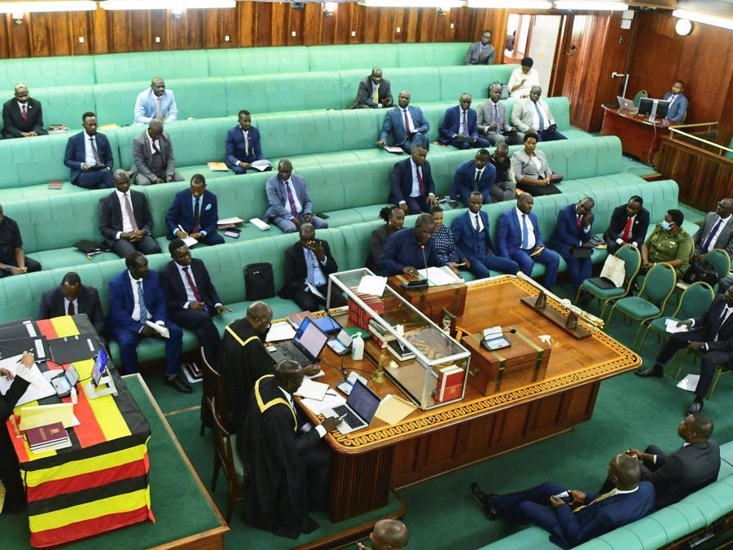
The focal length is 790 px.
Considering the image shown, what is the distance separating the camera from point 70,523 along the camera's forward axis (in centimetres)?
472

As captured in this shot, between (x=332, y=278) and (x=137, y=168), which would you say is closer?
(x=332, y=278)

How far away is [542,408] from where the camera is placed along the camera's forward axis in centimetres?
669

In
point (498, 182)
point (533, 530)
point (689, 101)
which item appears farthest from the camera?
point (689, 101)

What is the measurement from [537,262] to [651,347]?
1.52 metres

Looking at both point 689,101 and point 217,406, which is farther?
point 689,101

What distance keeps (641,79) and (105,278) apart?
11.3 meters

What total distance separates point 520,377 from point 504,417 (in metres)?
0.52

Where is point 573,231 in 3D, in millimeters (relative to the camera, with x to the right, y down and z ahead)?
(2388, -507, 9224)

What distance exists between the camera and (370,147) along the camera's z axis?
1143 cm

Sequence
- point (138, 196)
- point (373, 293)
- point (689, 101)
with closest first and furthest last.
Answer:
point (373, 293), point (138, 196), point (689, 101)

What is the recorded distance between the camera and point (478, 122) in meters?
12.3

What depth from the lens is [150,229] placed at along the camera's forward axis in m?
8.36

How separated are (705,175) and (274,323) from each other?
27.2 feet

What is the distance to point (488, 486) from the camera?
20.8 feet

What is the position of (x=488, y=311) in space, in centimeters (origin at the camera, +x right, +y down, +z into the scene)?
(108, 33, 709)

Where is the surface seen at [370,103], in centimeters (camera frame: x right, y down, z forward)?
(5, -264, 1226)

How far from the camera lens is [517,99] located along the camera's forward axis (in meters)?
12.6

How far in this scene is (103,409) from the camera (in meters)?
4.97

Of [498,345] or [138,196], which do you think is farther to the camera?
[138,196]

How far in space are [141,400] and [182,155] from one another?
472 cm

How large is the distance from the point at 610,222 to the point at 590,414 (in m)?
3.34

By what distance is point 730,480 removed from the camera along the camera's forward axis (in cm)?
520
